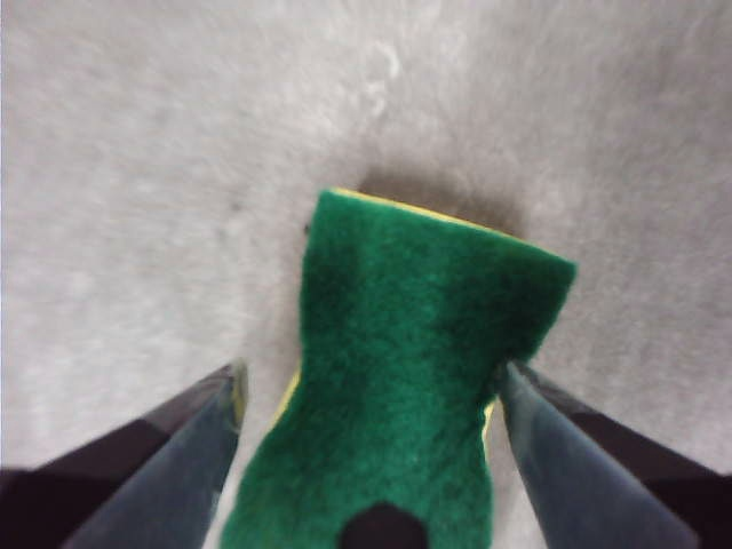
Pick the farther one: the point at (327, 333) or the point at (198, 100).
point at (198, 100)
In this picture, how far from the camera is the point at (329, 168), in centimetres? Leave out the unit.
16.0
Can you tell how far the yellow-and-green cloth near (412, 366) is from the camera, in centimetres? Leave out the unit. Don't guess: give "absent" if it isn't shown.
12.0
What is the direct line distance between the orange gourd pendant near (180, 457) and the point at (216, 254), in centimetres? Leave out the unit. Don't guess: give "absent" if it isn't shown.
absent
